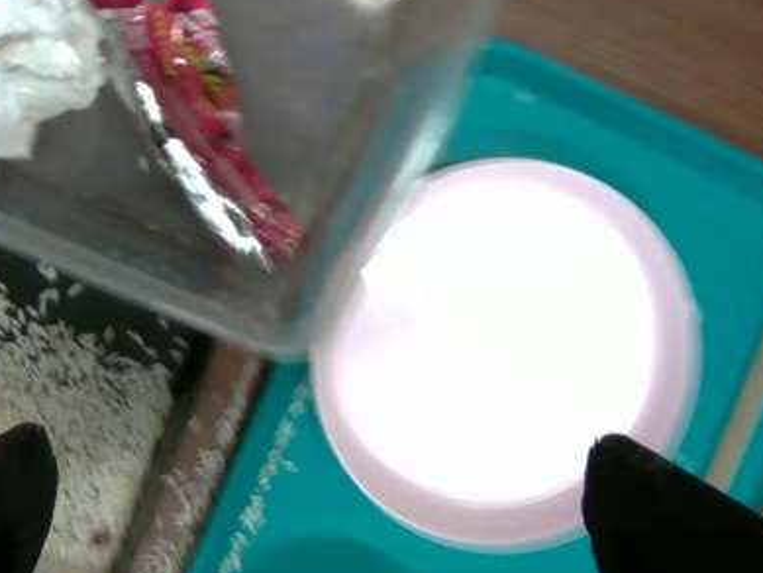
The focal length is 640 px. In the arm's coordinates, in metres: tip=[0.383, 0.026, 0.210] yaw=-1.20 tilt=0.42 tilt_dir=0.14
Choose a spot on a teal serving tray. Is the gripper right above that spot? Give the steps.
Teal serving tray: at (297, 532)
Spot straight below the gripper: (284, 316)
Gap right in the image ≈ 0.012 m
Gap up in the image ≈ -0.127 m
Image right, in the arm's axes = (cos(yaw), sin(yaw)) = (cos(-1.20), sin(-1.20)) = (0.362, -0.932)
Image up, in the arm's axes = (-sin(yaw), cos(yaw)) = (0.932, 0.362)
Move = gap right × image right + gap up × image up = 0.012 × (0.362, -0.932) + (-0.127) × (0.932, 0.362) = (-0.114, -0.057) m
Target = tip + move = (0.383, 0.026) + (-0.114, -0.057) = (0.269, -0.031) m
Distance to move = √((-0.114)² + (-0.057)²) = 0.127 m
Lined up (within 0.02 m)? 0.127 ≥ 0.02, so no
